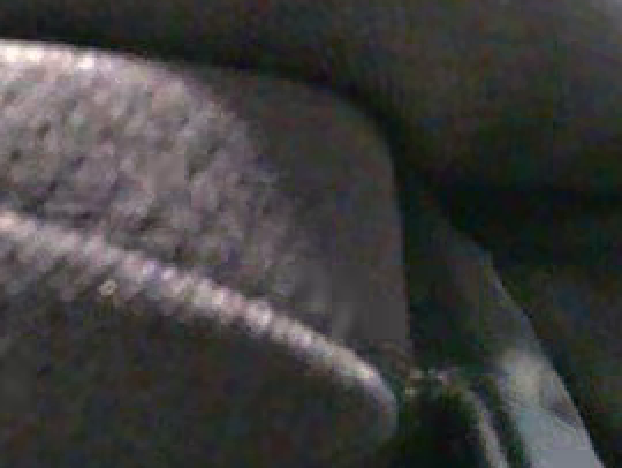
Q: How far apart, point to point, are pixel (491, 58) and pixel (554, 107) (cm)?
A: Approximately 1.0 cm.
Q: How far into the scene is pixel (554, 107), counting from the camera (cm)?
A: Maybe 7.3 cm.
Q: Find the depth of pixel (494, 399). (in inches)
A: Somewhere near 2.7 in.
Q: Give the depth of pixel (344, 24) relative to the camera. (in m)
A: Maybe 0.058 m.
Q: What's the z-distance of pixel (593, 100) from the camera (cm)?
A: The depth is 7.5 cm.
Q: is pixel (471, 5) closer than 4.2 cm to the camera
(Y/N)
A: N
